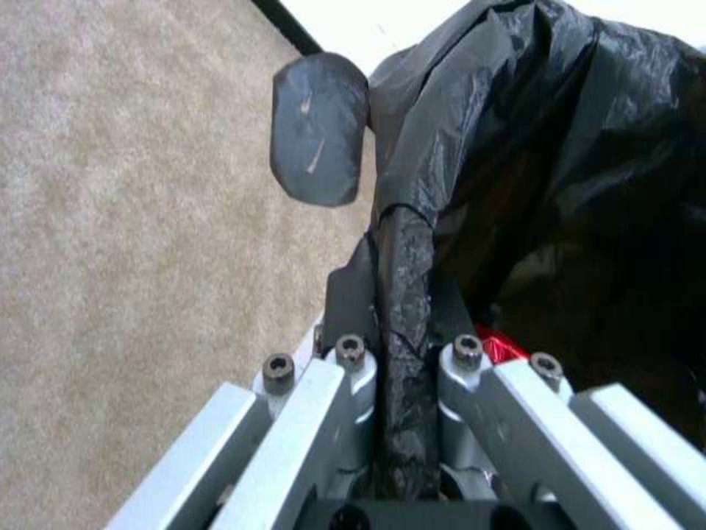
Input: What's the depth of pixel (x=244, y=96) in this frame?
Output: 81.4 cm
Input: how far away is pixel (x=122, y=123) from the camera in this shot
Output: 58.1 cm
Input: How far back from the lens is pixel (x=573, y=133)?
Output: 16.6 cm
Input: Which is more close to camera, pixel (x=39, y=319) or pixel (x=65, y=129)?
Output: Pixel (x=39, y=319)
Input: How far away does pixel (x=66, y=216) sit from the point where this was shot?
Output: 47.6 cm
